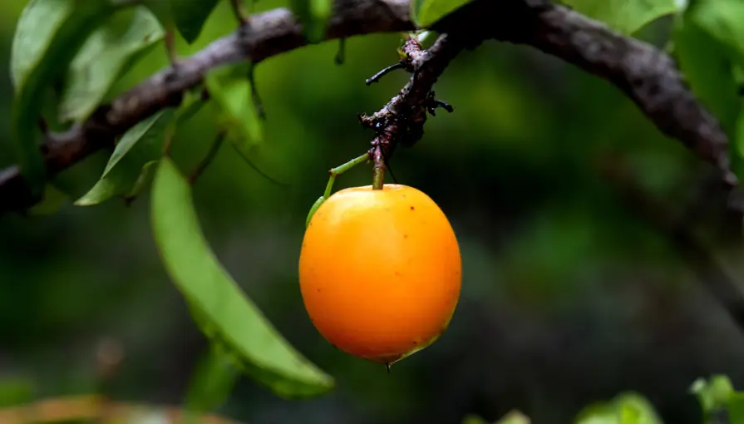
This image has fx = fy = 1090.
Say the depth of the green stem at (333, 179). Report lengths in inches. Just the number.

8.6

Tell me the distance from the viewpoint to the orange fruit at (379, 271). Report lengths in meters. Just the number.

0.210

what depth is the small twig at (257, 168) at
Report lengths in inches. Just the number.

9.3

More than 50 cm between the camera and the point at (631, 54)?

No.

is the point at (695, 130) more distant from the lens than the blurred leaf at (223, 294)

Yes.

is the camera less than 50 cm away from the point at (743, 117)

Yes.

